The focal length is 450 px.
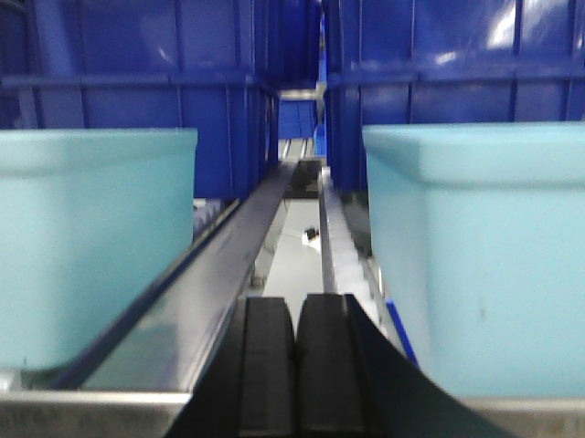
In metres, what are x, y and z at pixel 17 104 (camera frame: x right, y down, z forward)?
(-0.375, -0.136, 0.623)

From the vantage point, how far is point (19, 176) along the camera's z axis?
206mm

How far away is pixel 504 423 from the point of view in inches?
8.21

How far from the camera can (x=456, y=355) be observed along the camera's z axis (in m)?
0.20

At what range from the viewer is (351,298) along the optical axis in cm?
11.0

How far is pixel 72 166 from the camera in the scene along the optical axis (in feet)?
0.74

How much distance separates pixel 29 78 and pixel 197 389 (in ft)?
2.17

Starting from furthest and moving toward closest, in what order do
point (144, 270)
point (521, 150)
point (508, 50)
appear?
1. point (508, 50)
2. point (144, 270)
3. point (521, 150)

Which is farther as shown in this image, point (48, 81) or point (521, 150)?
point (48, 81)

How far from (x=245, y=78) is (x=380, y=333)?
21.36 inches

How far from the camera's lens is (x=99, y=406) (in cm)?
20.5

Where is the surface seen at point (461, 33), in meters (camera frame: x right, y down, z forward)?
(0.217, -0.219, 0.583)

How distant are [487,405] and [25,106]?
64.5 cm

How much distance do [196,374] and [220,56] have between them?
0.47 meters

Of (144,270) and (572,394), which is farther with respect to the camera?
(144,270)

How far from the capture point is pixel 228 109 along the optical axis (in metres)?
0.60

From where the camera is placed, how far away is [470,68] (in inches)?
22.67

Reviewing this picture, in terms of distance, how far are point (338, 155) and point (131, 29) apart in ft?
1.09

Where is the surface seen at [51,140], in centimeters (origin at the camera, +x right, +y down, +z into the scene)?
(-11.1, -2.9, 21.0)

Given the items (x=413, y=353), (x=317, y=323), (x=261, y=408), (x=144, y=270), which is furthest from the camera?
(x=144, y=270)

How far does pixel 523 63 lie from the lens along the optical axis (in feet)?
1.91

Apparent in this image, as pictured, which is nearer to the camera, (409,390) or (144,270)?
(409,390)

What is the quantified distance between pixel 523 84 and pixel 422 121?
133mm
